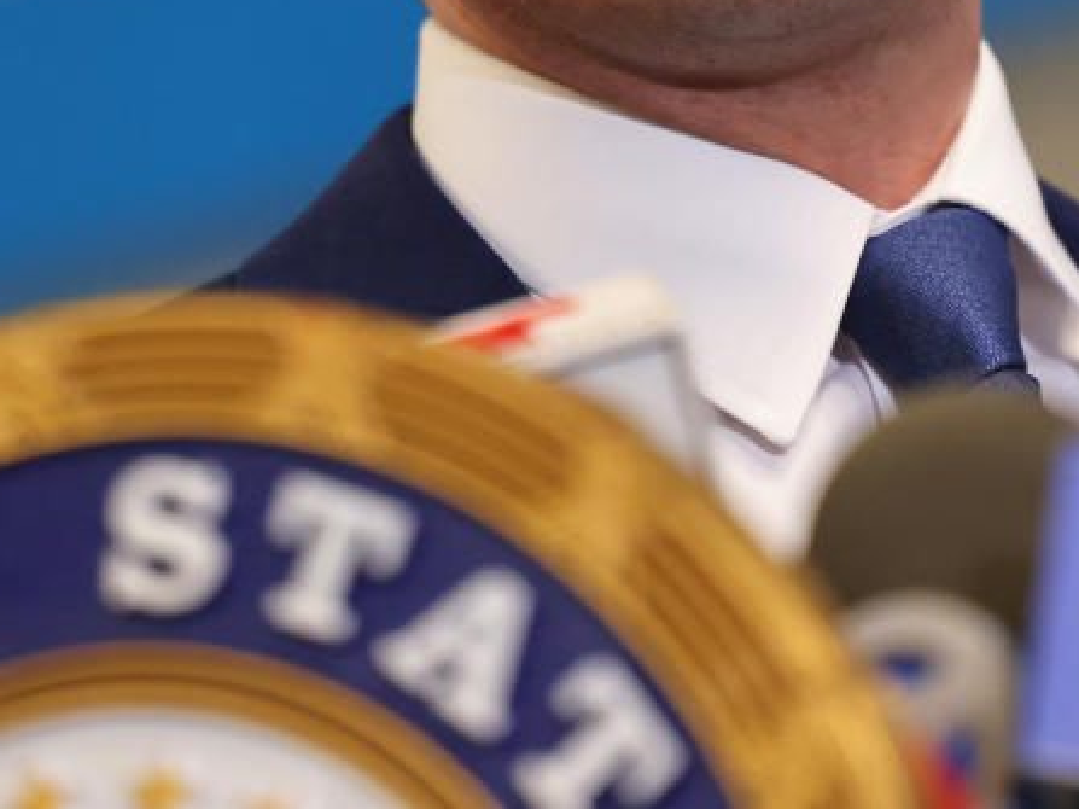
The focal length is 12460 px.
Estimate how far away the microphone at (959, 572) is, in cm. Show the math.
Opposite edges: (1047, 406), (972, 798)
Real size parallel to the image plane ≈ 7.1 cm
Apparent size = √((1047 − 972)² + (798 − 406)²) = 399 px
Depth = focal length × real size / apparent size = 12460 × 7.1 / 399 = 221.7 cm
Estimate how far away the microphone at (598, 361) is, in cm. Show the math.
Opposite edges: (436, 327), (707, 469)
Real size parallel to the image plane ≈ 5.5 cm
Apparent size = √((707 − 436)² + (469 − 327)²) = 306 px
Depth = focal length × real size / apparent size = 12460 × 5.5 / 306 = 224.0 cm
